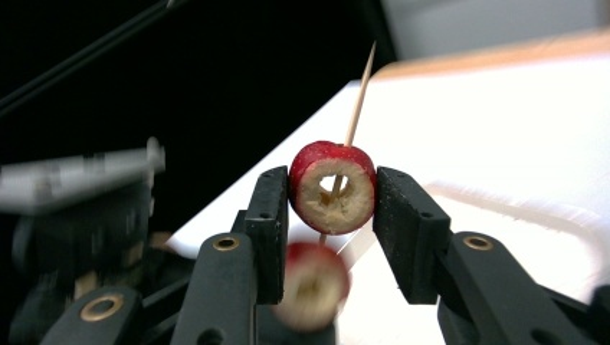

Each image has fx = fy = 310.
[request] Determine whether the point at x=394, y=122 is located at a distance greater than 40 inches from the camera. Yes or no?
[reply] no
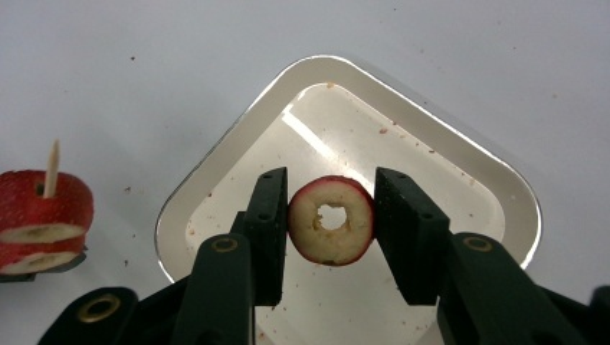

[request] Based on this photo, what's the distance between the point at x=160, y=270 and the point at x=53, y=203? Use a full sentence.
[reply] The point at x=53, y=203 lies at a distance from the point at x=160, y=270 of about 3.9 inches.
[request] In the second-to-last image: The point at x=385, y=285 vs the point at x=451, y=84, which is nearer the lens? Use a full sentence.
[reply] Between the point at x=385, y=285 and the point at x=451, y=84, the lens is nearest to the point at x=385, y=285.
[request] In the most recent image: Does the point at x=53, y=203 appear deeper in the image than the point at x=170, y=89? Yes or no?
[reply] no
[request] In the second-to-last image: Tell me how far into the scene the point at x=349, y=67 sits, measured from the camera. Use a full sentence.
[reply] The camera sees the point at x=349, y=67 at a depth of 58.7 inches.
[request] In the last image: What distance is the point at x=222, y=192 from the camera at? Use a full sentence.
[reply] The camera sees the point at x=222, y=192 at a depth of 7.3 inches.
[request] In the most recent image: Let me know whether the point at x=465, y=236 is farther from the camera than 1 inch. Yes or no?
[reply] yes
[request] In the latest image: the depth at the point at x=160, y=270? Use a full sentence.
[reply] The z-distance from the camera to the point at x=160, y=270 is 7.3 inches.
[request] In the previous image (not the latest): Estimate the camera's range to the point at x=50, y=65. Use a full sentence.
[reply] The z-distance from the camera to the point at x=50, y=65 is 38.4 inches.
